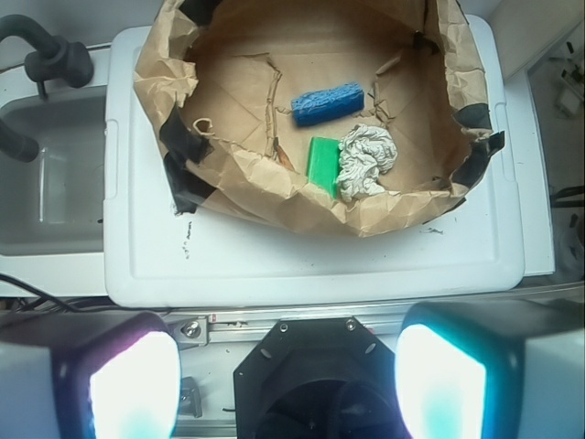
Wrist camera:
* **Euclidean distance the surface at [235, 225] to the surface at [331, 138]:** 124 mm
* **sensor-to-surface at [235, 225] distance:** 294 mm
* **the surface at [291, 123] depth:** 291 mm
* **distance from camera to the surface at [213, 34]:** 291 mm
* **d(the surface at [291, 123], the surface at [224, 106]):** 68 mm
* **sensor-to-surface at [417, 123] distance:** 284 mm
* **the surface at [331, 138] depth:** 286 mm
